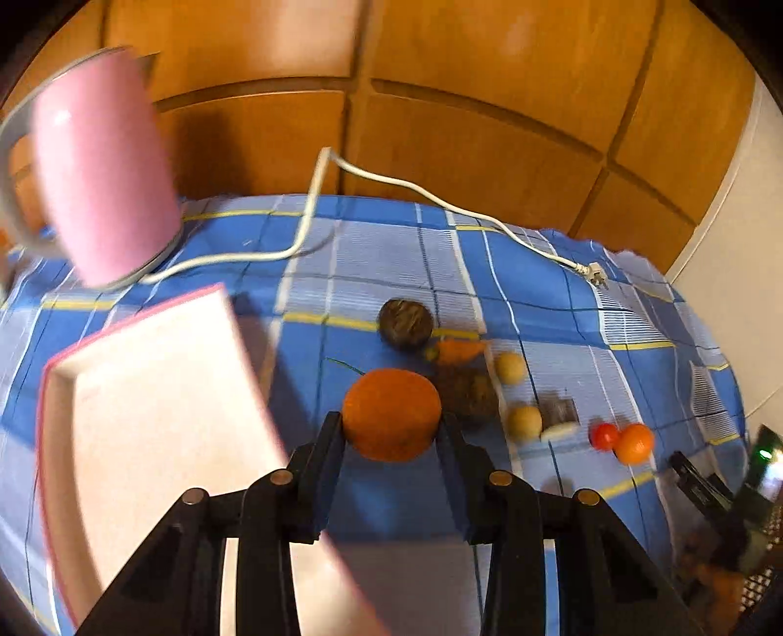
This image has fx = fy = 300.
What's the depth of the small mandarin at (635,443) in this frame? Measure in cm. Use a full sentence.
The range from the camera to the small mandarin at (635,443) is 17.7 centimeters.

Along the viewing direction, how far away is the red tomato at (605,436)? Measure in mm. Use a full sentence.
The camera sees the red tomato at (605,436) at a depth of 192 millimeters.

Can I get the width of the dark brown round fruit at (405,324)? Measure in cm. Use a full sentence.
Measured across, the dark brown round fruit at (405,324) comes to 4.3 centimeters.

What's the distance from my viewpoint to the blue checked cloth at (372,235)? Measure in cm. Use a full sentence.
The estimated depth of the blue checked cloth at (372,235) from the camera is 31.3 centimeters.

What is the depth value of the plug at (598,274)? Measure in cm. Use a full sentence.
The distance from the camera to the plug at (598,274) is 33.6 centimeters.

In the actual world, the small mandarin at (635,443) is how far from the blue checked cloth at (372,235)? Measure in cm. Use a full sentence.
The actual distance between the small mandarin at (635,443) and the blue checked cloth at (372,235) is close to 33.0 centimeters.

